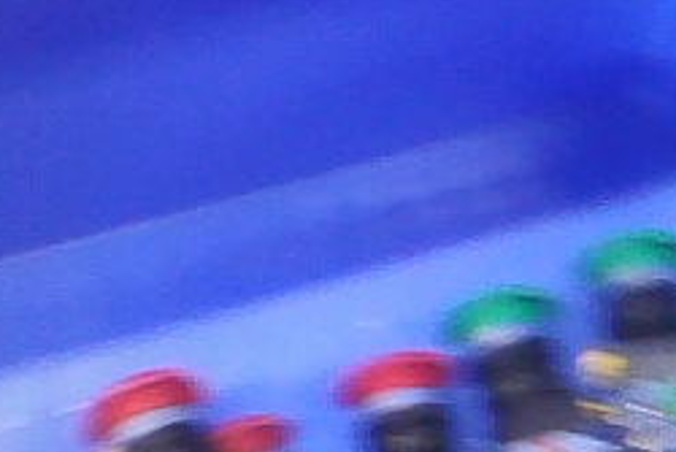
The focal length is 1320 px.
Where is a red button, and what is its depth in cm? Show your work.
Location: (160, 388)
Edge pixels: (88, 420), (193, 378)
Apparent size = √((193 − 88)² + (420 − 378)²) = 113 px
Actual size ≈ 3.3 cm
Depth = focal length × actual size ÷ apparent size = 1320 × 3.3 ÷ 113 = 38.5 cm
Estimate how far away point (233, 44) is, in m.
0.416
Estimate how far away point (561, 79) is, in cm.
48.3
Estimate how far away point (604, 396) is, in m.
0.418
